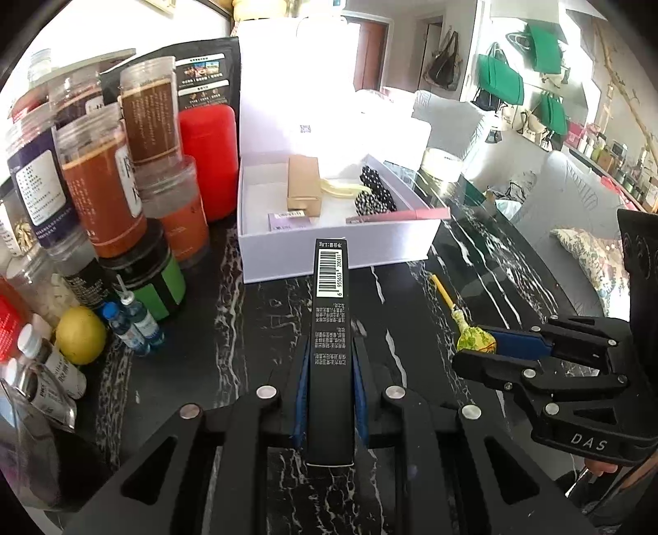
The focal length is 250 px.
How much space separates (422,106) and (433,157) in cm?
48.6

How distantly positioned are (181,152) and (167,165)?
0.089 feet

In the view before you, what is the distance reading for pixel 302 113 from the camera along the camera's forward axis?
37.4 centimetres

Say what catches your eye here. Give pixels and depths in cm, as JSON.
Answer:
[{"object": "dark marble table", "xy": [254, 329], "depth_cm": 21.7}, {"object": "red canister", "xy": [209, 161], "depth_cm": 25.7}, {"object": "gold carton", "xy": [304, 186], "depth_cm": 31.8}, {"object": "open white box", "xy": [281, 250], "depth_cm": 23.6}, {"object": "lollipop", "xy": [473, 338], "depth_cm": 13.3}, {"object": "long black barcoded box", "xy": [332, 312], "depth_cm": 11.6}]

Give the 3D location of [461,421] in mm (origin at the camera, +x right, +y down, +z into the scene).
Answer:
(41, 44, 61)

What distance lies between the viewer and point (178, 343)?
195 millimetres

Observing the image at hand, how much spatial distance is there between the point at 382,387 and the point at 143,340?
0.201 meters

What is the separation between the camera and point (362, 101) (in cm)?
40.1

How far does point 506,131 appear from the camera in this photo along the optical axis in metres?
1.537

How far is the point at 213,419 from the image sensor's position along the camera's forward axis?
0.069 metres

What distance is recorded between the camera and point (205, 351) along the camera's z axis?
195 millimetres

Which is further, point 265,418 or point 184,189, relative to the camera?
point 184,189

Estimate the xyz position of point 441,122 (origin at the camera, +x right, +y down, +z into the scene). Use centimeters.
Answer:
(39.8, -54.7, 69.9)

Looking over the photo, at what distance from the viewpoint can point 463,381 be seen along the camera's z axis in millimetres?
194

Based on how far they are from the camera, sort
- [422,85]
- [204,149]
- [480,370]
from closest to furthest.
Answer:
[480,370]
[204,149]
[422,85]

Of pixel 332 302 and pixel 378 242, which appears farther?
pixel 378 242

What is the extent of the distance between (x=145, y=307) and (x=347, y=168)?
1.252 ft

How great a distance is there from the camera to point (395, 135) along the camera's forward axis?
0.497 metres
